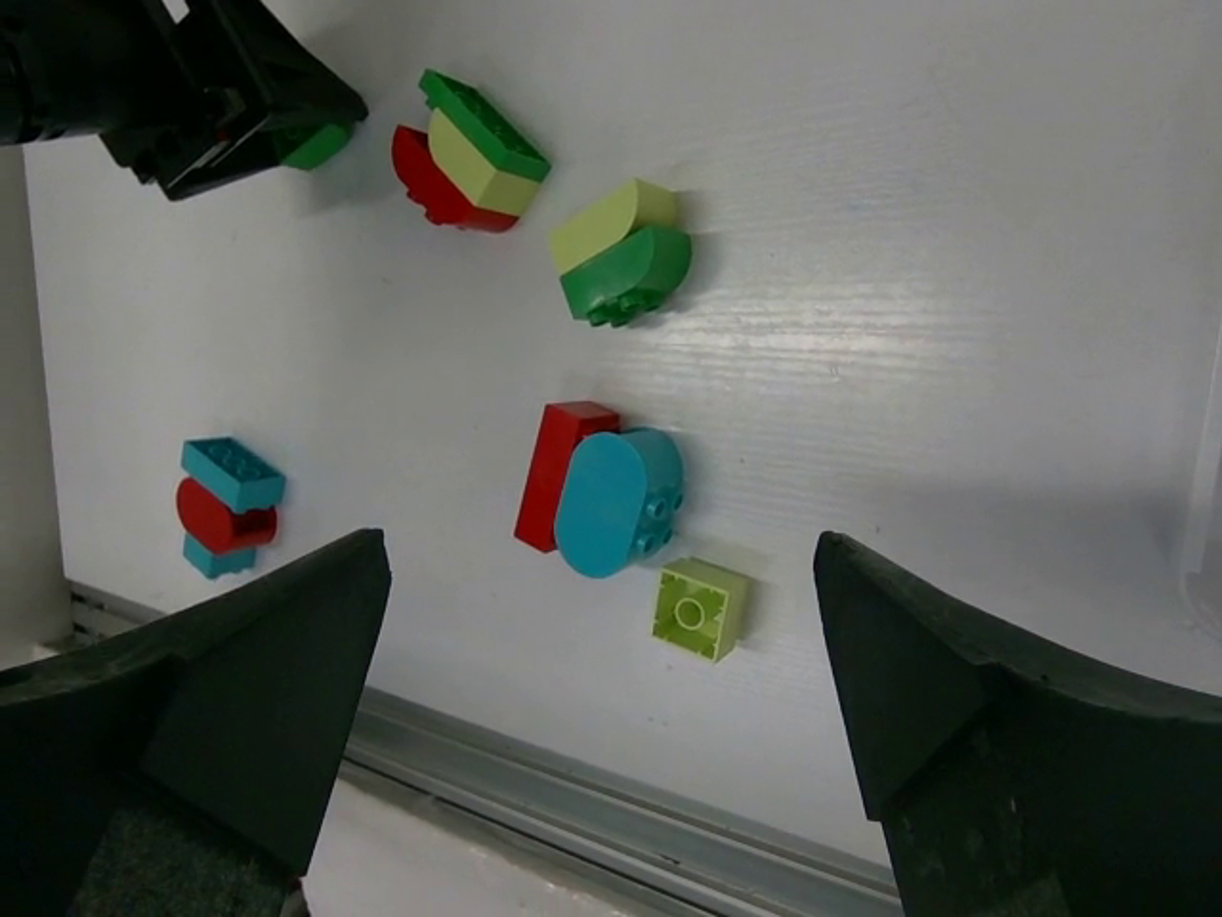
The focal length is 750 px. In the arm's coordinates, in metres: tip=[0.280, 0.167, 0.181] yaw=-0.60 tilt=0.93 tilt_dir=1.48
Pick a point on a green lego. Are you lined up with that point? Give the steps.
Green lego: at (701, 597)
Where the gripper would land if lowered straight down: (848, 471)
Offset right in the picture ≈ -0.052 m
Offset up in the picture ≈ -0.054 m
Picture right, in the arm's axes = (cos(yaw), sin(yaw)) = (cos(-0.60), sin(-0.60)) = (0.825, -0.565)
Picture up, in the arm's axes = (-sin(yaw), cos(yaw)) = (0.565, 0.825)
Move = offset right × picture right + offset up × picture up = -0.052 × (0.825, -0.565) + (-0.054) × (0.565, 0.825) = (-0.073, -0.015) m
Target = tip + move = (0.280, 0.167) + (-0.073, -0.015) = (0.207, 0.152) m
Length of the move = √((-0.073)² + (-0.015)²) = 0.075 m
Lined up (within 0.02 m)? 0.075 ≥ 0.02, so no
